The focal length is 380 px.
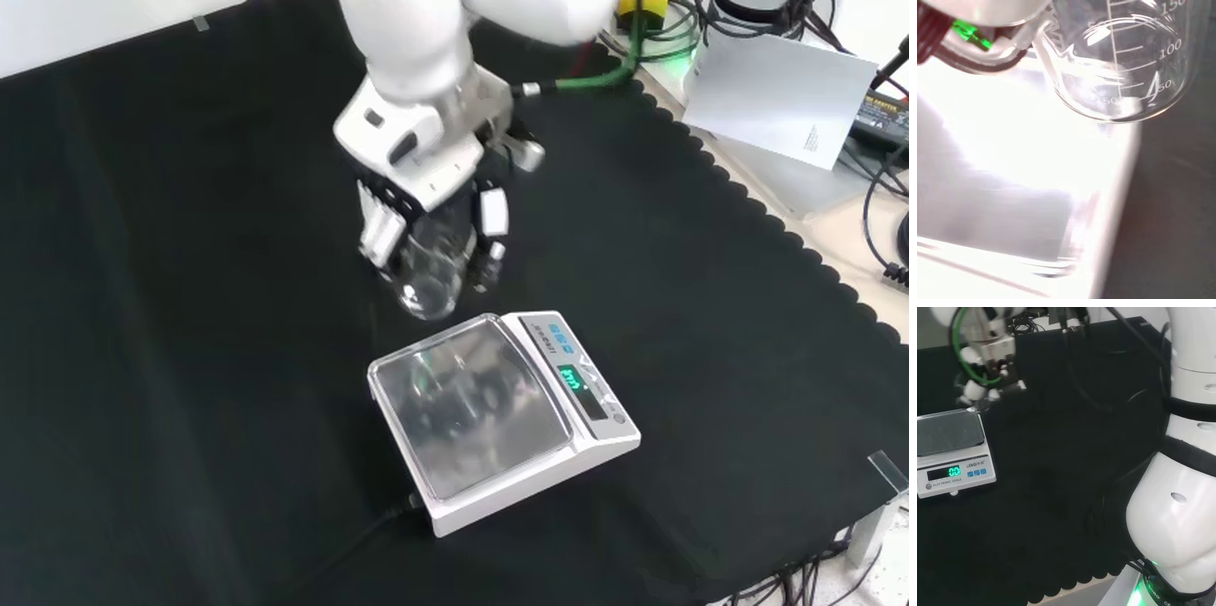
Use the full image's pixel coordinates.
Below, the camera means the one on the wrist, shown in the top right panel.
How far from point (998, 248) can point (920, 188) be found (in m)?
0.085

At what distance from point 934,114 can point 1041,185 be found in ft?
0.429

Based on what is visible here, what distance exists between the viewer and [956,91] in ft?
1.222

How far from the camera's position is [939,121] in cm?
34.8

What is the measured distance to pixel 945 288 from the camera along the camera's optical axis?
0.251 m

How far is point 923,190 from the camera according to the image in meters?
0.302

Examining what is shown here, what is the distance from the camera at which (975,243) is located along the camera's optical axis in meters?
0.270

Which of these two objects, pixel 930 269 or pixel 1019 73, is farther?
pixel 1019 73

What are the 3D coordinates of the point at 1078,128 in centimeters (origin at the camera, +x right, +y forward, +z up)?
(1.1, 33.2, 1.8)

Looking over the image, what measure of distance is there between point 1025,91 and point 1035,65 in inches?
1.53

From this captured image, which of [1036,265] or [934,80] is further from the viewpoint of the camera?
[934,80]

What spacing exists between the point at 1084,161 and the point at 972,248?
0.107m

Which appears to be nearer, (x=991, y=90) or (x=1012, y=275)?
(x=1012, y=275)

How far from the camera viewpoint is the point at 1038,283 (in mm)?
249

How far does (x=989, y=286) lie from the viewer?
9.85 inches

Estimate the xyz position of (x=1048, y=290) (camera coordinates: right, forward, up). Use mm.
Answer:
(-12, 246, -90)

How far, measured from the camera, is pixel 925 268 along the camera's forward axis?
26.1cm
